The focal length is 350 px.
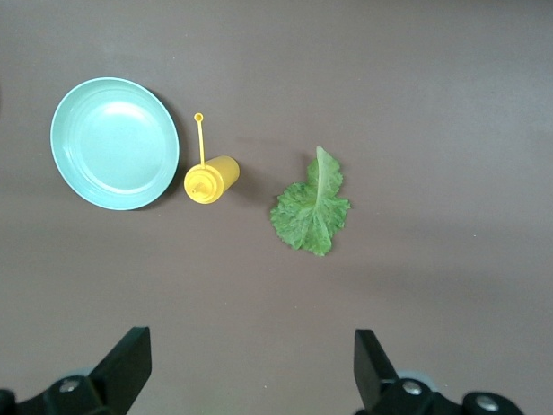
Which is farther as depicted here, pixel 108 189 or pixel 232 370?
pixel 232 370

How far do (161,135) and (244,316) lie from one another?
1.095 ft

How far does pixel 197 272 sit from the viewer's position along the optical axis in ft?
1.947

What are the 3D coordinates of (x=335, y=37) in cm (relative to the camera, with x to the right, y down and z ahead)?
(8.5, -24.6, 50.2)

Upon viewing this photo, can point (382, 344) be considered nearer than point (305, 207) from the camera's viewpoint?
No

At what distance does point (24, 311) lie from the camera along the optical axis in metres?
0.627

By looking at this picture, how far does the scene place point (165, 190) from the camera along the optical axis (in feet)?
1.853

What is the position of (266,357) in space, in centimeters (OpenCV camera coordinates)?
(-1.9, 27.0, 62.2)

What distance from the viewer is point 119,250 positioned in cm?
59.2

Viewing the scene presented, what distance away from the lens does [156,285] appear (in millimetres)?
602

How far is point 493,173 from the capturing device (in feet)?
1.744

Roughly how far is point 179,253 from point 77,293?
205 millimetres

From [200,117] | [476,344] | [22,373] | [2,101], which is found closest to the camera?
[200,117]

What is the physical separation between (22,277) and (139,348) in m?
0.621

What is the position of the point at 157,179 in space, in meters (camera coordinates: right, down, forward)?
(-0.187, -0.044, 0.546)

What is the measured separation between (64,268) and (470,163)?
2.287 feet

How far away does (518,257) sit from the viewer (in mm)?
558

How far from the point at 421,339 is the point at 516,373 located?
0.602 feet

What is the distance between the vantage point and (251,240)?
0.576 metres

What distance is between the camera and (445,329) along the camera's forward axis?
0.592 meters

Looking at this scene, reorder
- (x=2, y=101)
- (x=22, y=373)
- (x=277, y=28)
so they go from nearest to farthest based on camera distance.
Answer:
1. (x=277, y=28)
2. (x=2, y=101)
3. (x=22, y=373)

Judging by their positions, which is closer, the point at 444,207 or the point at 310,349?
the point at 444,207

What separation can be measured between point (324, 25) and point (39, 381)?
0.806 m
